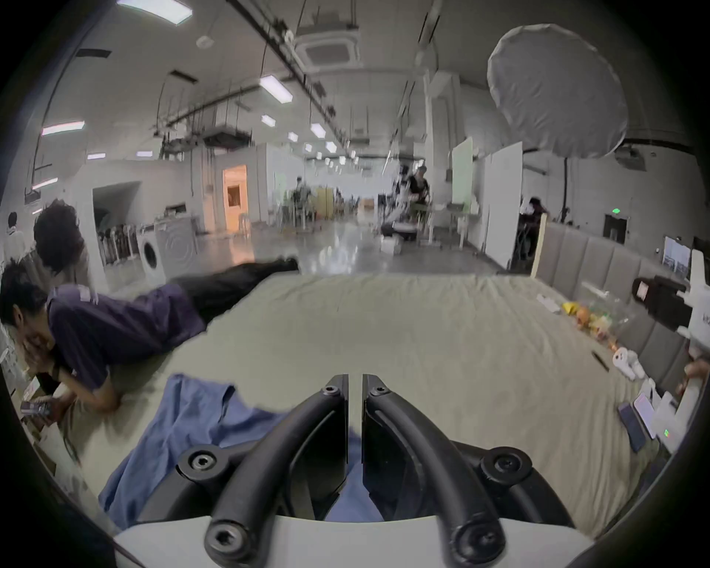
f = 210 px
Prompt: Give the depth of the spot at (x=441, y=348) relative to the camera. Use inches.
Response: 19.7 in.

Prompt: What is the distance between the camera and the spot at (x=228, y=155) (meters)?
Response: 5.534 m.

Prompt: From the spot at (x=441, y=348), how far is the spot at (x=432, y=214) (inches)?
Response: 151.4 in.

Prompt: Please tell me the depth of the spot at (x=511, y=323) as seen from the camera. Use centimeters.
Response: 57.7 cm.

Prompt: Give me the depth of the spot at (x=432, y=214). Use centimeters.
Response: 378.5 cm.

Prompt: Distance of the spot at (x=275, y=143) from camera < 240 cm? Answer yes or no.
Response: No.

